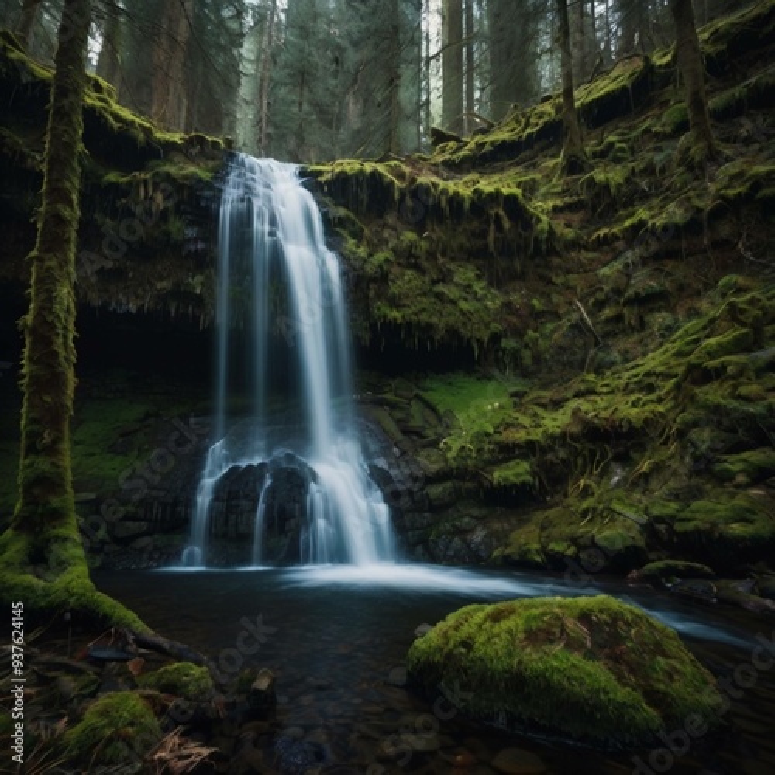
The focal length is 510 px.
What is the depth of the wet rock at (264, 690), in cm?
310.0
